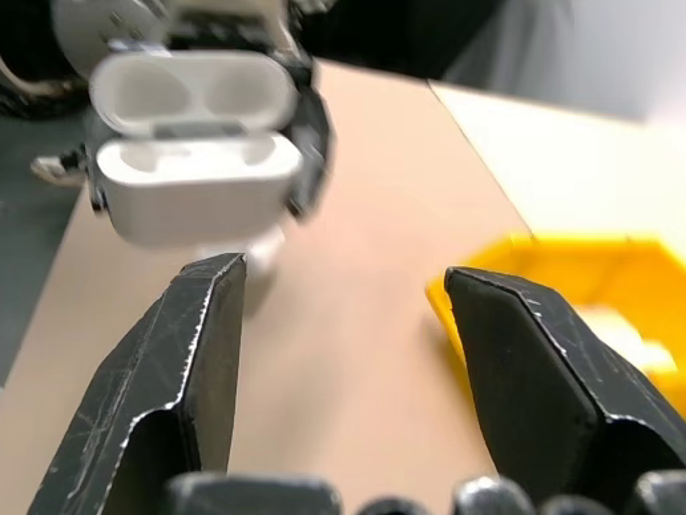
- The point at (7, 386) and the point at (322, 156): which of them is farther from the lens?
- The point at (7, 386).
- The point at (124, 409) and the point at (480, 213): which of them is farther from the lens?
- The point at (480, 213).
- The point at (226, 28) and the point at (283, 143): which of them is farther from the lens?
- The point at (226, 28).
